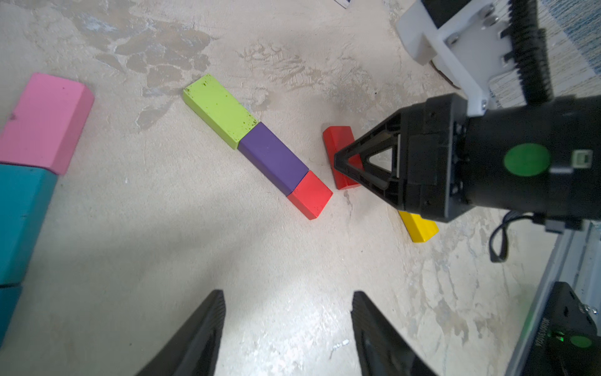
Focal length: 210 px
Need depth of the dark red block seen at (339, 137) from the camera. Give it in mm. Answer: Approximately 225 millimetres.
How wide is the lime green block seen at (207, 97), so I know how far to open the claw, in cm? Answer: roughly 3.2 centimetres
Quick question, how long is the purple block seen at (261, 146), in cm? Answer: around 6.0 centimetres
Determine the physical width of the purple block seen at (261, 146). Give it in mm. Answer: Something like 31 millimetres.
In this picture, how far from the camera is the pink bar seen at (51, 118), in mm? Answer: 139 millimetres, roughly.
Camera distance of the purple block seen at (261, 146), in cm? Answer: Looks like 18.5 centimetres.
